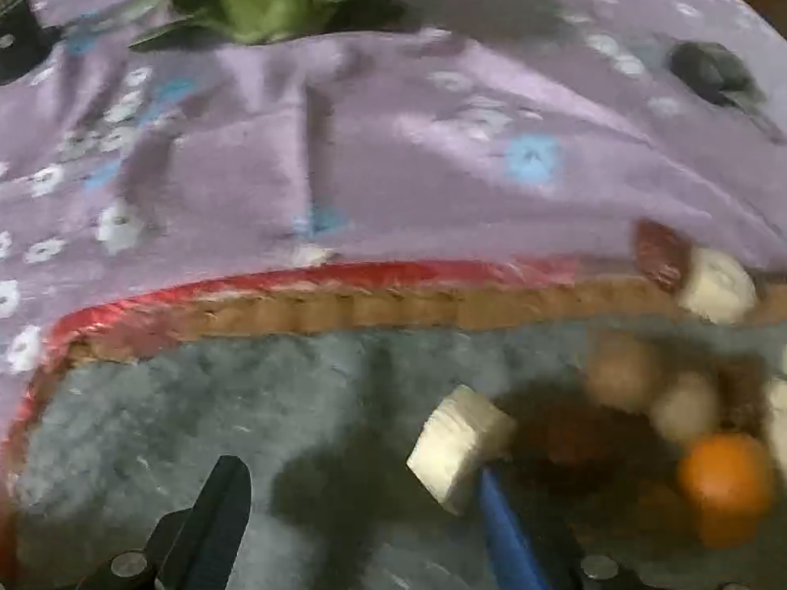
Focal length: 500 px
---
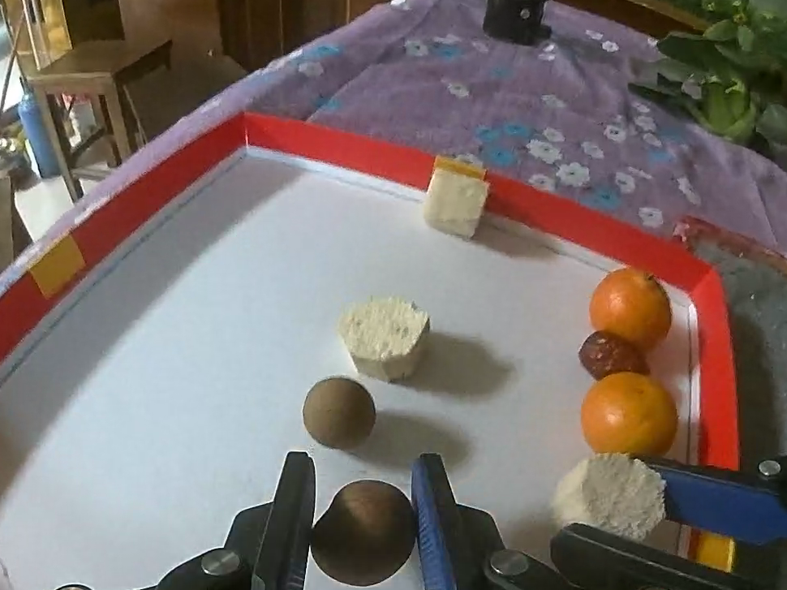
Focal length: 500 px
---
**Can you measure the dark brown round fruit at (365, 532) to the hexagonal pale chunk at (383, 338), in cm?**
Approximately 7.0 centimetres.

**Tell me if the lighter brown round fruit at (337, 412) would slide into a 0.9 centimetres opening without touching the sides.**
no

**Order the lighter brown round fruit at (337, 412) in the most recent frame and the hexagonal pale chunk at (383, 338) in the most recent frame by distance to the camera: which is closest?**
The lighter brown round fruit is closer.

